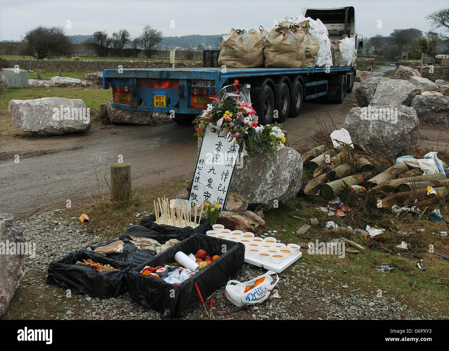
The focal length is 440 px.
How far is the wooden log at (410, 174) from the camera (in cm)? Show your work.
Edges: (398, 176), (423, 172)
Actual size ~ 37.6 cm
Size in pixels = sqrt((423 - 398)**2 + (176 - 172)**2) = 25 px
Depth = focal length * actual size / size in pixels = 440 * 37.6 / 25 = 661.8 cm
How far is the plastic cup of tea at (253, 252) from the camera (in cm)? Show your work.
Edges: (245, 250), (260, 250)
Actual size ~ 14.8 cm
Size in pixels = 260 - 245 = 15 px
Depth = focal length * actual size / size in pixels = 440 * 14.8 / 15 = 434.1 cm
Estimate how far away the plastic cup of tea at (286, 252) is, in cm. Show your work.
Edges: (279, 251), (292, 251)
Actual size ~ 12.9 cm
Size in pixels = 292 - 279 = 13 px
Depth = focal length * actual size / size in pixels = 440 * 12.9 / 13 = 436.6 cm
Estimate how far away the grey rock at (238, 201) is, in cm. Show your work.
Edges: (225, 205), (248, 205)
Actual size ~ 28.5 cm
Size in pixels = 248 - 225 = 23 px
Depth = focal length * actual size / size in pixels = 440 * 28.5 / 23 = 545.2 cm
